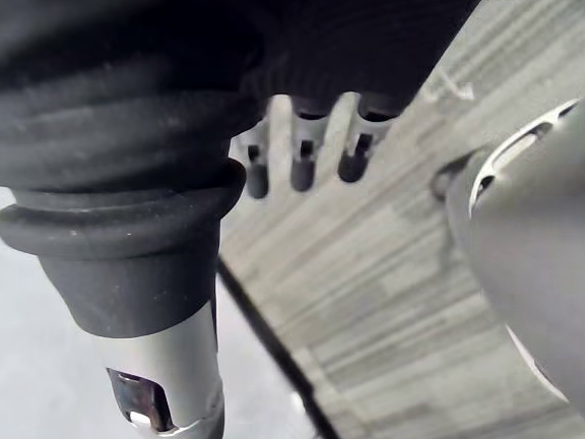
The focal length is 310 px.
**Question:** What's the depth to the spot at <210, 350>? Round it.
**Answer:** 3 inches

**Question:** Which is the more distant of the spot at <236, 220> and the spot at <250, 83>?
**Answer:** the spot at <236, 220>

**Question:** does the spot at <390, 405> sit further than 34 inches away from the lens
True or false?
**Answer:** false

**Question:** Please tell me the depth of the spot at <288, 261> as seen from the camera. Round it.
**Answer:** 27 inches

